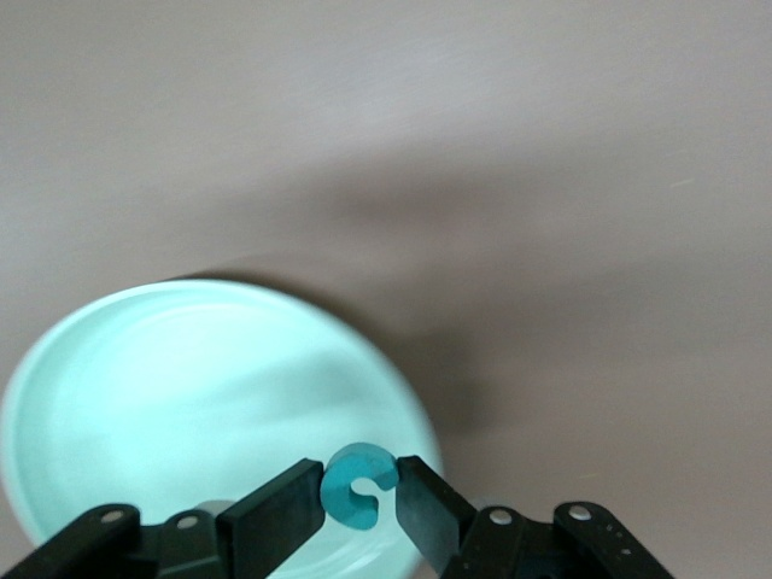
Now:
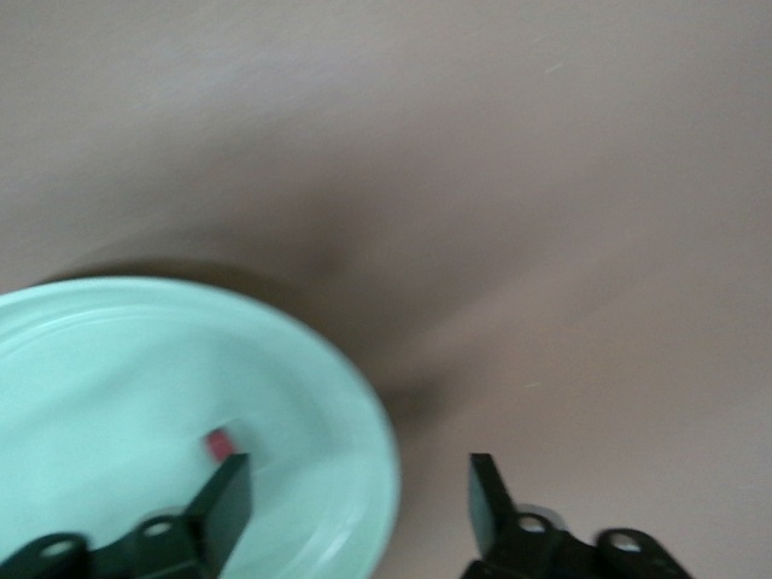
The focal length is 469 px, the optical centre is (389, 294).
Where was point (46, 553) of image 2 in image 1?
on the gripper
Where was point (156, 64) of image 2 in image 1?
[310, 129]
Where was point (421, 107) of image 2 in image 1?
[525, 201]
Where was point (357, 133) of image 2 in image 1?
[461, 212]
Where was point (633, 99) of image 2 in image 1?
[750, 232]
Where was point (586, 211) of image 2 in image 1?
[672, 328]
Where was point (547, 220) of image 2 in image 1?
[626, 327]
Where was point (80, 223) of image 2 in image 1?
[223, 238]
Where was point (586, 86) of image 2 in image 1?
[699, 210]
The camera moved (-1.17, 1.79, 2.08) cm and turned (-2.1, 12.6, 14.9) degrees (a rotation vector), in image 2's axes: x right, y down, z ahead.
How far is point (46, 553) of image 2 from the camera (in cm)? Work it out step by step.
In image 1: it moves with the camera, so can't triangulate
Estimated depth: about 9.9 cm
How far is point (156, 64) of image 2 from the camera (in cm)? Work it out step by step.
In image 1: (310, 129)
Lens distortion: small
Without the rotation = (310, 129) rotated by (2.1, -12.6, -14.9) degrees = (150, 139)
Shift in y = 139 - 64 = 75 px
Pixels from centre = 139 - 294 = -155 px
Depth = (focal length * move down - pixels from centre * move ahead) / shift = (469 * 1.79 - (-155) * 2.08) / 75 = (839.51 - (-322.4)) / 75 = 1161.91 / 75 = 15.5 cm
